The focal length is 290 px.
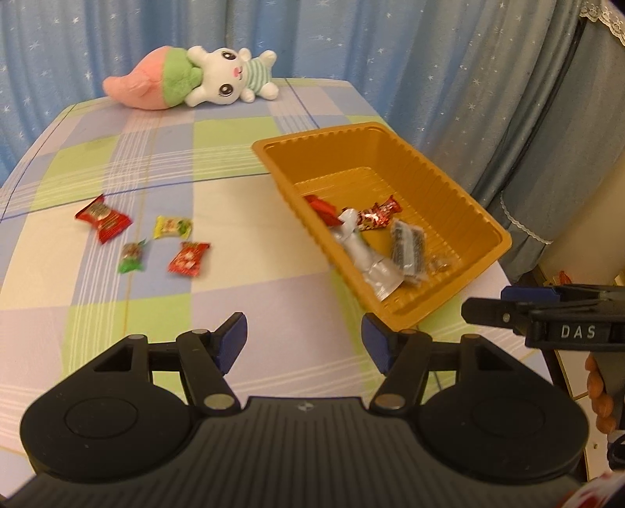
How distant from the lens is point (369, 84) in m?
0.837

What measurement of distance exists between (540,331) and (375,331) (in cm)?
10.2

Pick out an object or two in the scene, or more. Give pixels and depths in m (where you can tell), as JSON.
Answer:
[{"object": "red packet", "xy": [322, 209]}, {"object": "orange tray", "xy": [484, 219], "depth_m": 0.302}]

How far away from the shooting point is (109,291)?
0.259 meters

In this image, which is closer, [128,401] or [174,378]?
[128,401]

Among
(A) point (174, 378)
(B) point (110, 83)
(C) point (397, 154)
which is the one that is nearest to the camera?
(A) point (174, 378)

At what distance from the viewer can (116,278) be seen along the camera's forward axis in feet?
0.884

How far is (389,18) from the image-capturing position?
2.108 feet

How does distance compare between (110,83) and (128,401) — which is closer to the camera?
(128,401)

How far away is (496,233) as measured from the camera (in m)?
0.291

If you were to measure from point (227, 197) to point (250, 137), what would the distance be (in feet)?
0.489

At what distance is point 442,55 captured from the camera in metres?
0.674

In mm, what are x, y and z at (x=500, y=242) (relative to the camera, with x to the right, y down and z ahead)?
(227, -6, 285)

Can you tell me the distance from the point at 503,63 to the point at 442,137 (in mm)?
449

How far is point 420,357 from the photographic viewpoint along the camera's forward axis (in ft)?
0.261

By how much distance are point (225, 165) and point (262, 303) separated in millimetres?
225

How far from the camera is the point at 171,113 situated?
0.492 meters

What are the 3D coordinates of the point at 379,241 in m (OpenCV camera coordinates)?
(0.089, -0.007, 0.342)
